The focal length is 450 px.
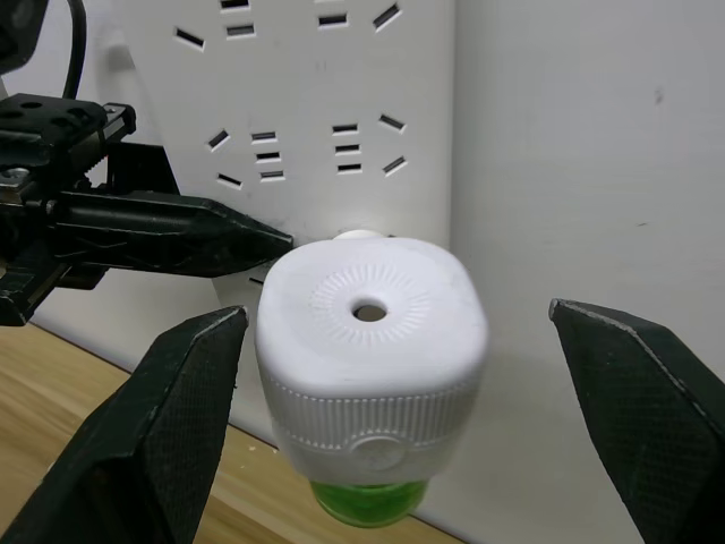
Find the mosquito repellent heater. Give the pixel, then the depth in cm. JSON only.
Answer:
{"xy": [372, 343], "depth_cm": 9.4}

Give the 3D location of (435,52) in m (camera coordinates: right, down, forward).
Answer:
(0.020, -0.059, 0.120)

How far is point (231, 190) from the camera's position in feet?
0.473

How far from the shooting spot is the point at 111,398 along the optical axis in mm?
65

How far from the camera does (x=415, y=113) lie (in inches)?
5.10

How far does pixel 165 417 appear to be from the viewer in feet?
0.210

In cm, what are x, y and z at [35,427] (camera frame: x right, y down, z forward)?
(-25.6, 12.5, 34.5)

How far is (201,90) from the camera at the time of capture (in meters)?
0.126

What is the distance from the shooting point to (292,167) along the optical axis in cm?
13.8

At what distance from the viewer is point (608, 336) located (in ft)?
0.265

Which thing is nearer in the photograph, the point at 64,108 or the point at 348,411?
the point at 348,411

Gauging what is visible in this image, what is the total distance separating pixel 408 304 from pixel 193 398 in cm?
5.1

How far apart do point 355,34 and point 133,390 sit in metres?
0.100

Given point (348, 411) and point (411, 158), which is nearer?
point (348, 411)

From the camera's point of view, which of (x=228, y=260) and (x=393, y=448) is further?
(x=228, y=260)

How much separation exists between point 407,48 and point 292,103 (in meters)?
0.035

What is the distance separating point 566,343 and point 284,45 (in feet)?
0.335

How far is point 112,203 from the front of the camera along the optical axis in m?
0.137
